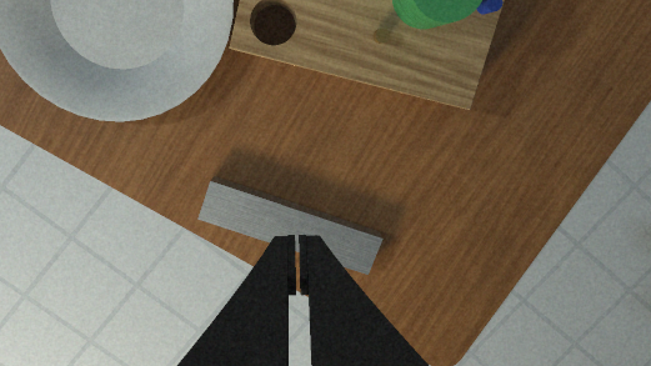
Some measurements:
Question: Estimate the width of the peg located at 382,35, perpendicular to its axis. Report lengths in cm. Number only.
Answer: 0.9

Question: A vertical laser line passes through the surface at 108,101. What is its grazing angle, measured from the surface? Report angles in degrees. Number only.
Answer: 66

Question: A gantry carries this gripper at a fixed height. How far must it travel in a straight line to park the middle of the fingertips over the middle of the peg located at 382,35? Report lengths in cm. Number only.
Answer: 8.8

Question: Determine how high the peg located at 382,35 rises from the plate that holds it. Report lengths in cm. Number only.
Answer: 1.0

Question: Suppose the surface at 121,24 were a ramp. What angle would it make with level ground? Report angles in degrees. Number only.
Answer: 0

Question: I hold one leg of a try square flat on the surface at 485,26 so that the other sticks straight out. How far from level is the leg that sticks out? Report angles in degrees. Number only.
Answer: 90

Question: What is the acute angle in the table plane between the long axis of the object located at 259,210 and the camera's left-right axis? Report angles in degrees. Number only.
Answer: 20

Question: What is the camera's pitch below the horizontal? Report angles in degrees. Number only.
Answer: 76

